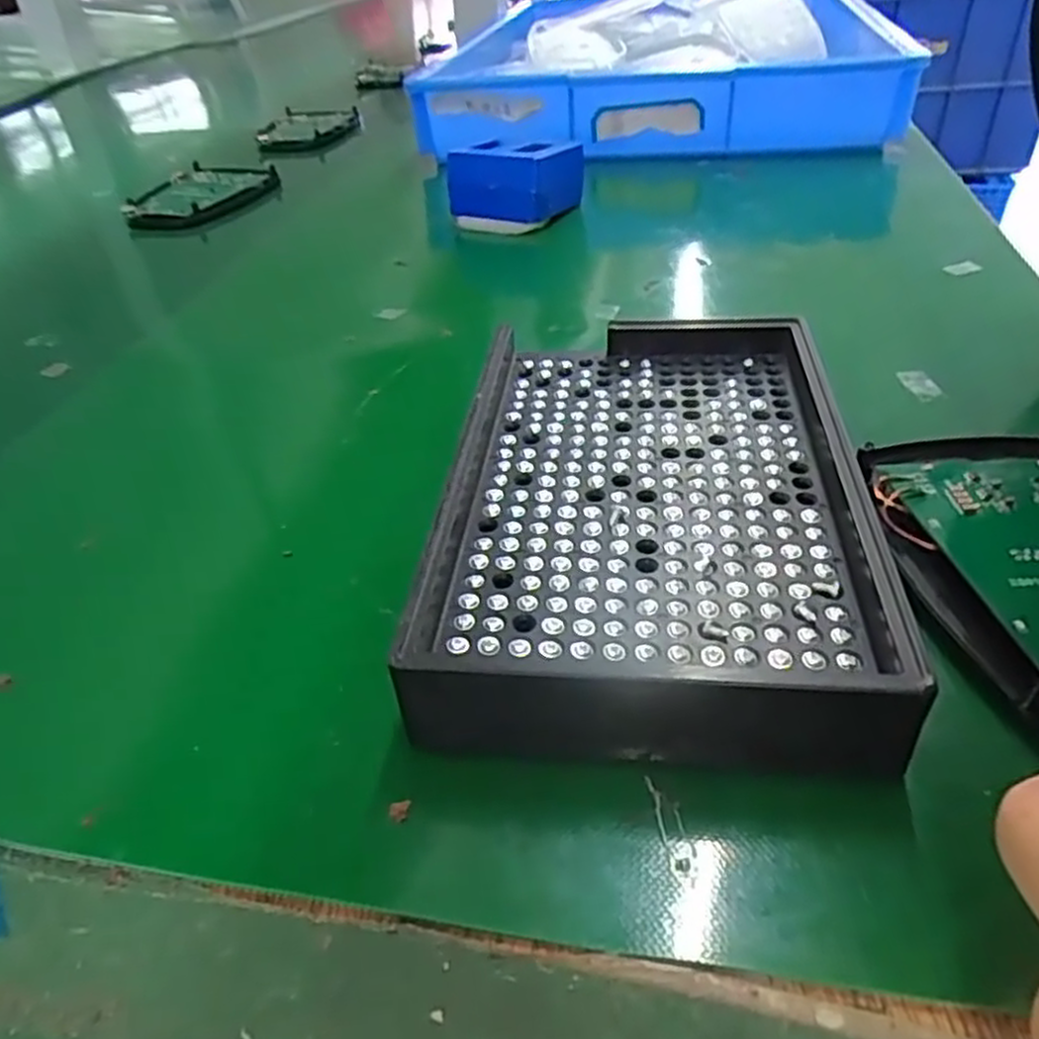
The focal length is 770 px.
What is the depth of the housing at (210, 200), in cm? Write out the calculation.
Endpoints: (129, 227), (272, 165)
True size: about 9.2 cm
Size in pixels = sqrt((272 - 129)^2 + (227 - 165)^2) = 156 px
Depth = focal length * true size / size in pixels = 770 * 9.2 / 156 = 45.4 cm
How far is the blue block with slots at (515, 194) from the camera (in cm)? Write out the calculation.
Endpoints: (447, 189), (583, 189)
True size: about 6.6 cm
Size in pixels = 583 - 447 = 136 px
Depth = focal length * true size / size in pixels = 770 * 6.6 / 136 = 37.4 cm
